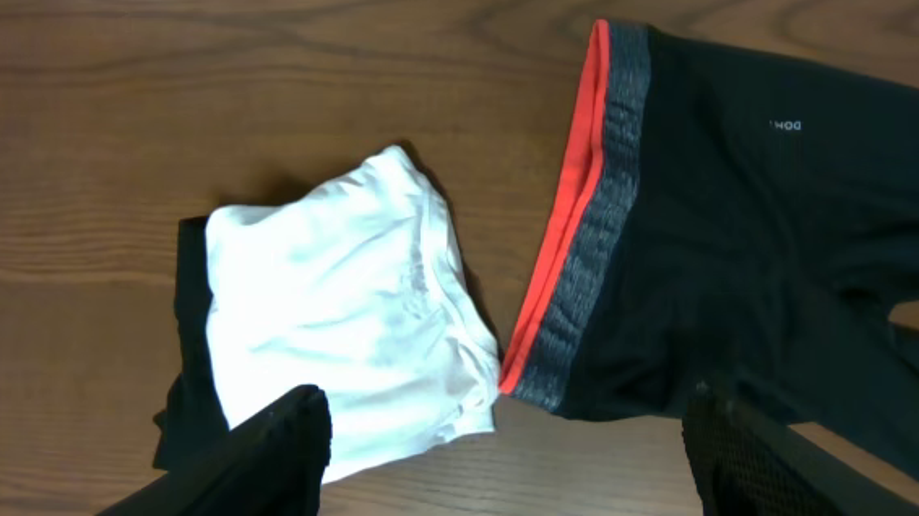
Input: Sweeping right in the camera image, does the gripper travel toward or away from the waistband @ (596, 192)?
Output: toward
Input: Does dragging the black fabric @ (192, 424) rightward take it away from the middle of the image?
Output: no
